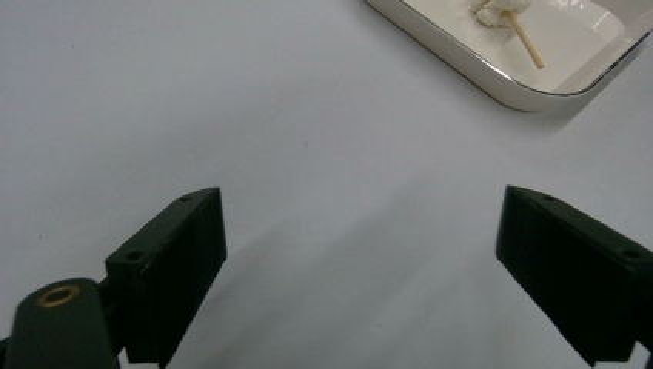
Pixel (425, 194) — depth (centimeters)? Answer: 13.8 cm
Pixel (408, 142) — depth (centimeters)? Answer: 15.1 cm
Pixel (30, 77) — depth (centimeters)? Answer: 14.7 cm
Pixel (572, 314) — depth (centimeters)? Answer: 7.1 cm
Pixel (216, 62) — depth (centimeters)? Answer: 16.4 cm
